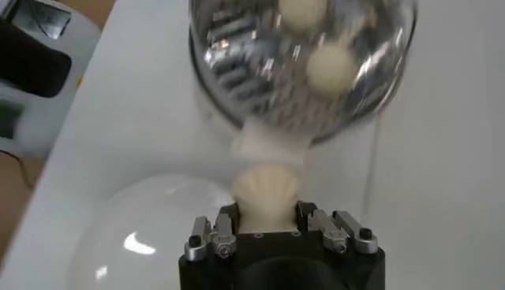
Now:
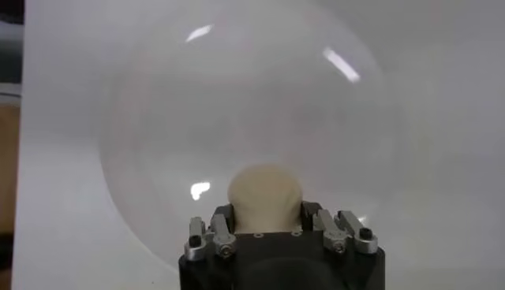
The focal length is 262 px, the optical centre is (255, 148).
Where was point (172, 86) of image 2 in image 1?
[126, 227]
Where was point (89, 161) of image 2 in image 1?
[51, 268]
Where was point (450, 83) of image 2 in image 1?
hidden
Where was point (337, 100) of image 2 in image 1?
hidden
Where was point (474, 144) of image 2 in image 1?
out of view
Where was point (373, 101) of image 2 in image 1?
hidden
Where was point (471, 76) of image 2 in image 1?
hidden
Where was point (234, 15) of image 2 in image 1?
[178, 190]
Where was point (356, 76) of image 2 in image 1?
hidden
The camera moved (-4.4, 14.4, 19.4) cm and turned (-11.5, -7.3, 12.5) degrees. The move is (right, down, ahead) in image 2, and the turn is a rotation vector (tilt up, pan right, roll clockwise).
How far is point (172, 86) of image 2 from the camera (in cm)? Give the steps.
Match in image 1: (126, 227)
Lens distortion: small
Without the rotation = (126, 227) rotated by (11.5, 7.3, -12.5) degrees = (182, 190)
Shift in y = 190 - 86 = 104 px
Pixels from centre = 190 - 148 = 42 px
Depth = (focal length * move down - pixels from centre * move ahead) / shift = (262 * 14.4 - 42 * 19.4) / 104 = (3772.8 - 814.8) / 104 = 2958 / 104 = 28.4 cm
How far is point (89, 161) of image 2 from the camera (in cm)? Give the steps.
Match in image 1: (51, 268)
Lens distortion: small
Without the rotation = (51, 268) rotated by (11.5, 7.3, -12.5) degrees = (133, 234)
Shift in y = 234 - 161 = 73 px
Pixels from centre = 234 - 148 = 86 px
Depth = (focal length * move down - pixels from centre * move ahead) / shift = (262 * 14.4 - 86 * 19.4) / 73 = (3772.8 - 1668.4) / 73 = 2104.4 / 73 = 28.8 cm
